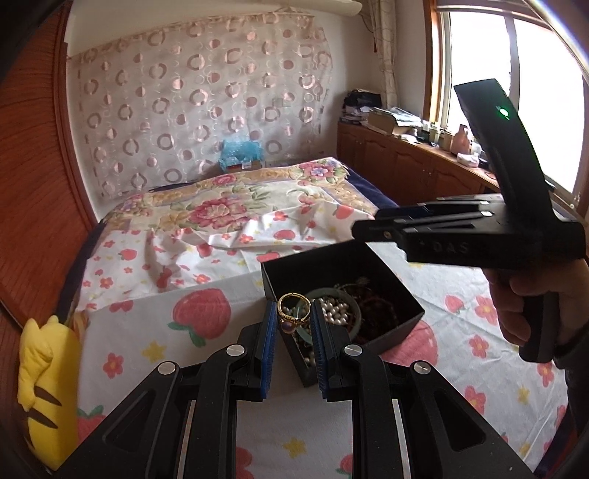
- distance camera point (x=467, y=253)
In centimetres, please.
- Approximately 9 cm.
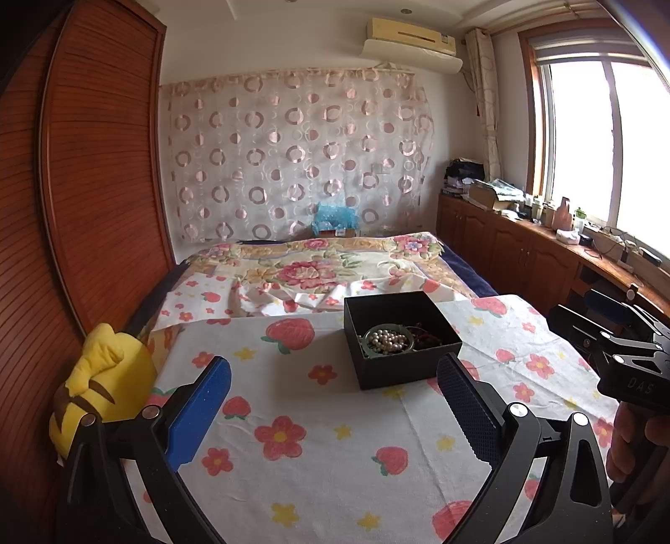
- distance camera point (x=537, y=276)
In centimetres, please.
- Approximately 116 cm.
